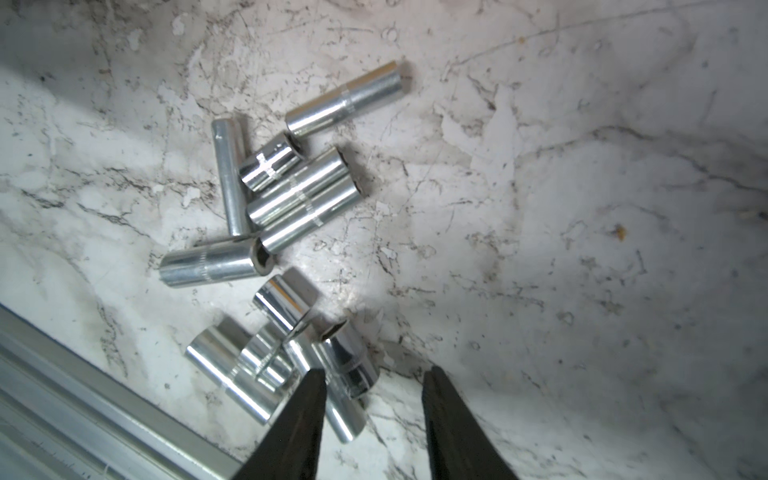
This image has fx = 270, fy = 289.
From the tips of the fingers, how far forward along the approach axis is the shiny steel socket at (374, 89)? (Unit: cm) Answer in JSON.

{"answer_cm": 5.4}

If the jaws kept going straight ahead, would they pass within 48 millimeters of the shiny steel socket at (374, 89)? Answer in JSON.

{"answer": false}

